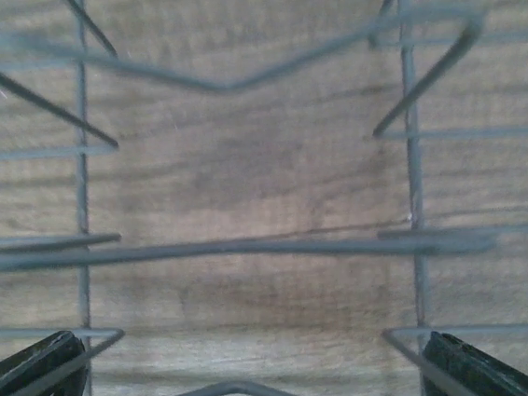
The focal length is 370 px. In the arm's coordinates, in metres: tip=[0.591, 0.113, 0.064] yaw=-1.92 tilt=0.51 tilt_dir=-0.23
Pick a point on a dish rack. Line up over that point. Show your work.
Dish rack: pixel (423, 241)
Spot straight below the gripper: (261, 322)
Error right in the picture ≈ 0.059 m
Error up in the picture ≈ 0.030 m
Picture right, in the arm's axes = (cos(yaw), sin(yaw)) = (cos(-1.92), sin(-1.92)) = (-0.342, -0.940)
Picture up, in the arm's axes = (-sin(yaw), cos(yaw)) = (0.940, -0.342)
Move = error right * picture right + error up * picture up = 0.059 * (-0.342, -0.940) + 0.030 * (0.940, -0.342) = (0.008, -0.066) m
Goal = tip + move = (0.591, 0.113) + (0.008, -0.066) = (0.599, 0.047) m
Distance to move = sqrt(0.008^2 + (-0.066)^2) = 0.066 m
Already lined up (within 0.02 m)? 0.066 >= 0.02, so no
